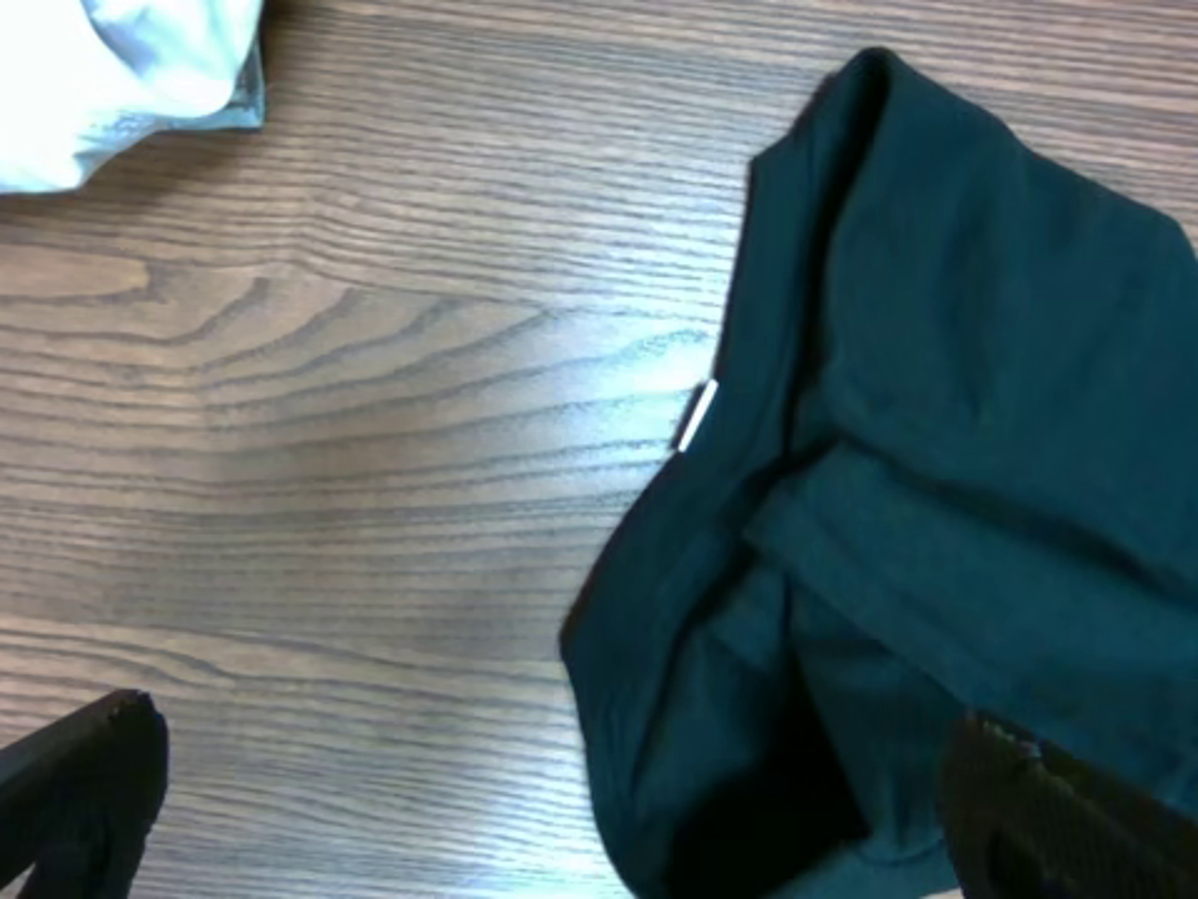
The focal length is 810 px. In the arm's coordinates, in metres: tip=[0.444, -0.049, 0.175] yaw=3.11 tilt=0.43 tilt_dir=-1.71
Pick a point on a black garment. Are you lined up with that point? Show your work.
Black garment: at (994, 510)
Spot straight below the gripper: (526, 538)
Offset right in the image ~ 0.160 m
Offset up in the image ~ 0.010 m
Image right, in the arm's axes = (cos(yaw), sin(yaw)) = (cos(3.11), sin(3.11)) = (-1.000, 0.032)
Image up, in the arm's axes = (-sin(yaw), cos(yaw)) = (-0.032, -1.000)
Move = offset right * image right + offset up * image up = 0.160 * (-1.000, 0.032) + 0.010 * (-0.032, -1.000) = (-0.160, -0.005) m
Target = tip + move = (0.444, -0.049) + (-0.160, -0.005) = (0.284, -0.054) m
Length of the move = sqrt((-0.160)**2 + (-0.005)**2) = 0.160 m
Lined up (within 0.02 m)? 0.160 >= 0.02, so no
